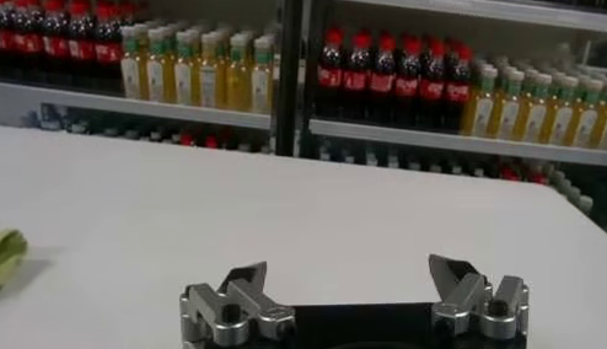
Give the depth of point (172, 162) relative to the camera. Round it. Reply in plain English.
Measured from the camera, point (172, 162) is 24 inches away.
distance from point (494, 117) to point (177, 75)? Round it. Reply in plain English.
The distance separating point (494, 117) and point (177, 75) is roughly 35 inches.
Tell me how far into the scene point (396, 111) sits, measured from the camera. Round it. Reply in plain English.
The image puts point (396, 111) at a depth of 44 inches.
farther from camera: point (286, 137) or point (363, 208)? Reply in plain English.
Of point (286, 137) and point (363, 208), the one farther from the camera is point (286, 137).
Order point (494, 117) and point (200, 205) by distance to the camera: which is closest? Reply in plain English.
The nearer to the camera, of point (494, 117) and point (200, 205), is point (200, 205).
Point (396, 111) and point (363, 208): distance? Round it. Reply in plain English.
Taking depth into account, point (396, 111) and point (363, 208) are 27 inches apart.
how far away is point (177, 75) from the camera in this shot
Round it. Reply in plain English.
Relative to the camera, point (177, 75) sits at a depth of 45 inches.
